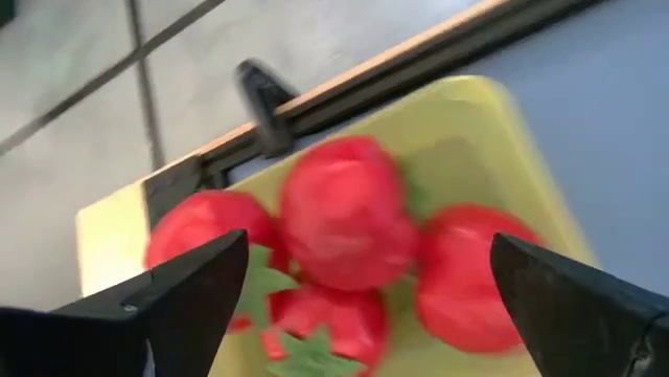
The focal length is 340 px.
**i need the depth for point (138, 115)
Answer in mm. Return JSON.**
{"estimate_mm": 1562}

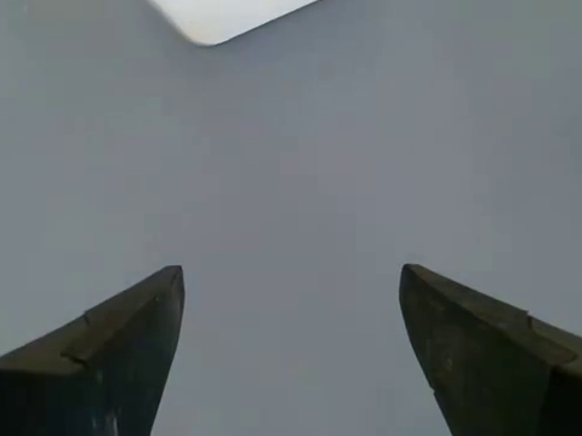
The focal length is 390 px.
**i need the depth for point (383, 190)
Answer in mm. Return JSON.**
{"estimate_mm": 251}

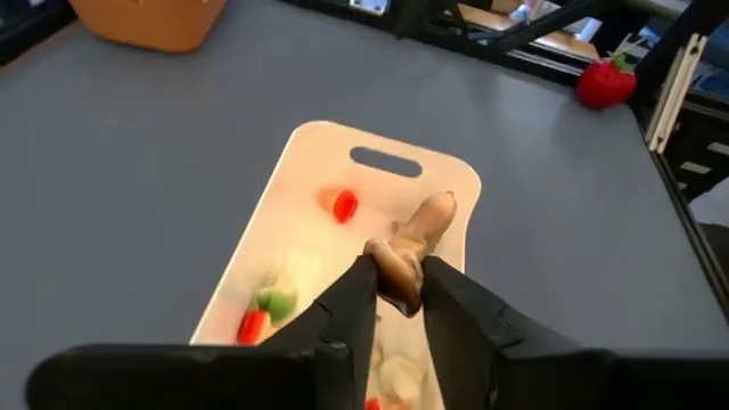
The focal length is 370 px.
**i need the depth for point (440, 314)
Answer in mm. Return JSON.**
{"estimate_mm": 85}

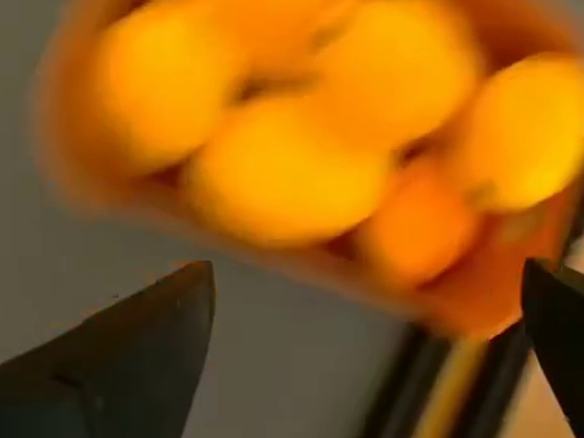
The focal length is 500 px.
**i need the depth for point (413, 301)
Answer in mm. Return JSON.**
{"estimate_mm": 228}

